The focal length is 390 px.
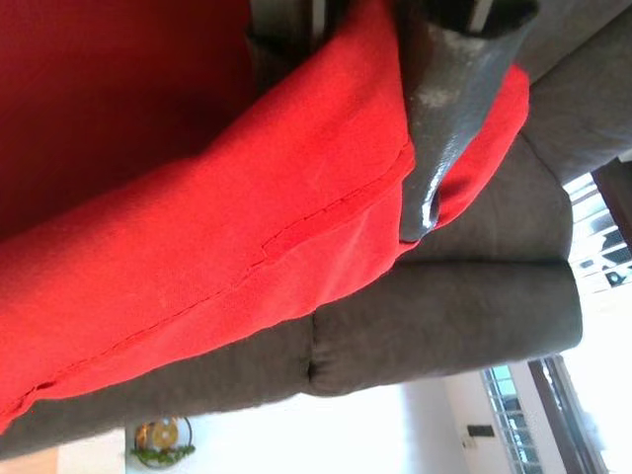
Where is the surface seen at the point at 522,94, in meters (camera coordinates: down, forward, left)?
(-0.026, 0.070, -0.037)

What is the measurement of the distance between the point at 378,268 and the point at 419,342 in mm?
627

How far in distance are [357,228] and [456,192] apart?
0.032 metres

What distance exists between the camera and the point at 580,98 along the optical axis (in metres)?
0.795

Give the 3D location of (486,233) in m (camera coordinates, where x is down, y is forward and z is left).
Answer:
(-0.015, 0.814, -0.351)

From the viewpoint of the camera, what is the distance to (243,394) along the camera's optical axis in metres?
0.573

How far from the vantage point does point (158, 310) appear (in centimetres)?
6.3

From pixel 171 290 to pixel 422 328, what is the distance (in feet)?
2.194

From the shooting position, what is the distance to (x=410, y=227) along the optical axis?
0.271 feet

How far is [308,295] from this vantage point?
8.9cm

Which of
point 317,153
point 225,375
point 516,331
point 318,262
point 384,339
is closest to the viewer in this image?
point 317,153

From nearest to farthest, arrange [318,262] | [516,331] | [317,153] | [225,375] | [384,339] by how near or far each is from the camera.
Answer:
[317,153] → [318,262] → [225,375] → [384,339] → [516,331]

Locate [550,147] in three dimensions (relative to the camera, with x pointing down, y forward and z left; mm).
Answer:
(-208, 860, -516)

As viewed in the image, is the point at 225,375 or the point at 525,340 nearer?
the point at 225,375

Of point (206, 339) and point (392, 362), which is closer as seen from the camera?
point (206, 339)

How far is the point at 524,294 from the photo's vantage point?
2.640 ft

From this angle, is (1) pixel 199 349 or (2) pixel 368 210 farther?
(1) pixel 199 349

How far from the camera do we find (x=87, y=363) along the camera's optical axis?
0.214 ft

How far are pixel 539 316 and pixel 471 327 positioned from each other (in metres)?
0.195

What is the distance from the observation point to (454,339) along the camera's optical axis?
70.9 centimetres

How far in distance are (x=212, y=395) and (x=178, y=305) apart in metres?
0.543

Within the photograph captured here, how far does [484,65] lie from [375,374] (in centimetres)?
65.9

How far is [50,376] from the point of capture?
65mm
